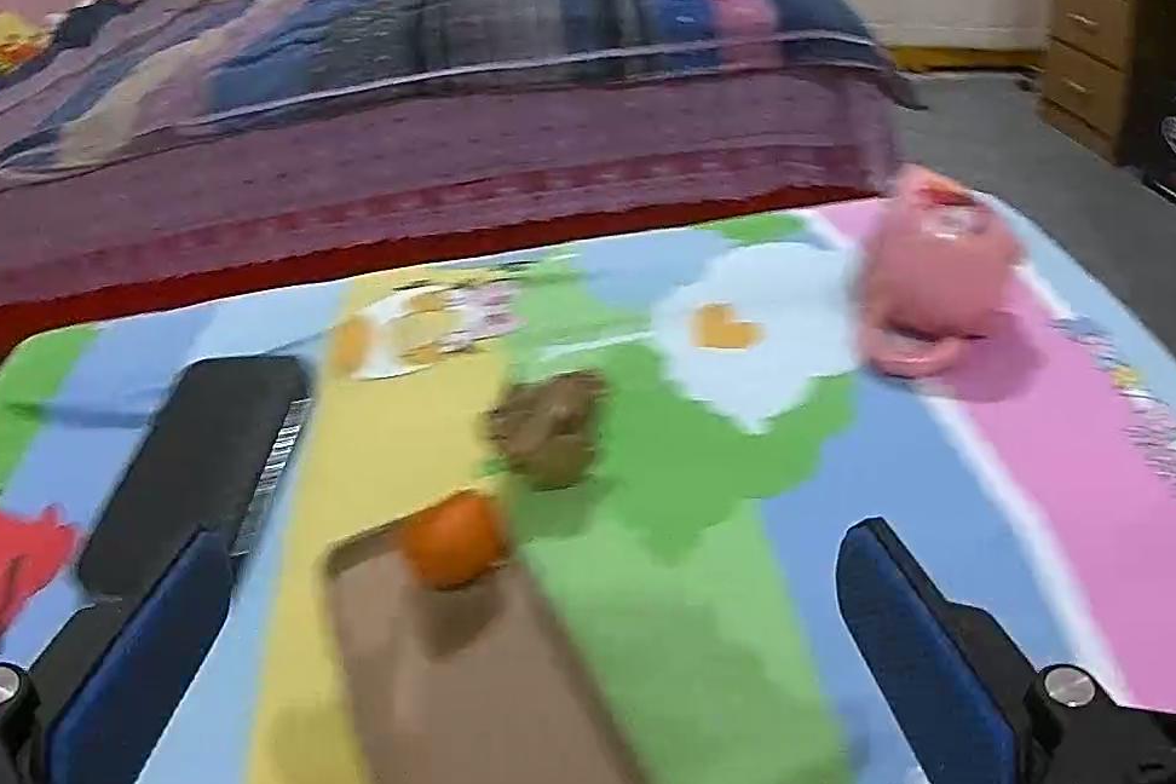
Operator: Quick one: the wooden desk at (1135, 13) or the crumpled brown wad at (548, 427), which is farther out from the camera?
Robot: the wooden desk
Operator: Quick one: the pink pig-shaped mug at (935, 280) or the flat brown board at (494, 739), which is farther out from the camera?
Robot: the pink pig-shaped mug
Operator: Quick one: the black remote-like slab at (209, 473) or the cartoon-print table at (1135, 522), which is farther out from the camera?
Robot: the black remote-like slab
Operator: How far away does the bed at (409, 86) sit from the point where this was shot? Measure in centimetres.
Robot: 101.9 centimetres
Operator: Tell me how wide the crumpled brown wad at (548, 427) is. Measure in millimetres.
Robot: 45 millimetres
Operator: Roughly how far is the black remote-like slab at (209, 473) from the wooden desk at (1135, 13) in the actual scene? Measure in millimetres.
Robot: 2169 millimetres
